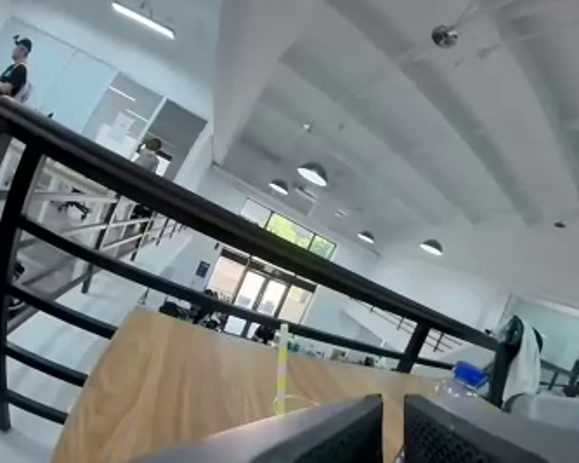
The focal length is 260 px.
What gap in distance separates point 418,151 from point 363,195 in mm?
2566

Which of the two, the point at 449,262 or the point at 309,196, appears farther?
the point at 309,196

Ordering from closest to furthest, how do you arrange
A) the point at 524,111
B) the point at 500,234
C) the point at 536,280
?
the point at 524,111 → the point at 536,280 → the point at 500,234

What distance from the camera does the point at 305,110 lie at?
5525 millimetres

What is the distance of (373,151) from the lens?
5.533 metres

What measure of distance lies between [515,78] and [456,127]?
143.9 cm

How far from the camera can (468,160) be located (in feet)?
13.682

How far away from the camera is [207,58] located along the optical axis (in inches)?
165.25

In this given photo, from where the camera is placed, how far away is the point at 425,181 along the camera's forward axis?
17.764ft

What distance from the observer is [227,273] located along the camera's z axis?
293.23 inches

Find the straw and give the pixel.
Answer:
(283, 368)

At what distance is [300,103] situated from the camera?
543.4cm

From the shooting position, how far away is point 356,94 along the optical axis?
4.503 meters

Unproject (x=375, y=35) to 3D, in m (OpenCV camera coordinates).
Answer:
(0.986, -2.869, 3.301)

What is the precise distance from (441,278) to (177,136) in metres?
7.093

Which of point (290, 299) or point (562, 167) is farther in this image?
point (290, 299)

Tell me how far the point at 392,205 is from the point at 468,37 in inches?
200.75

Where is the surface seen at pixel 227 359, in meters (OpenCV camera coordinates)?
(-0.155, 0.284, 0.584)
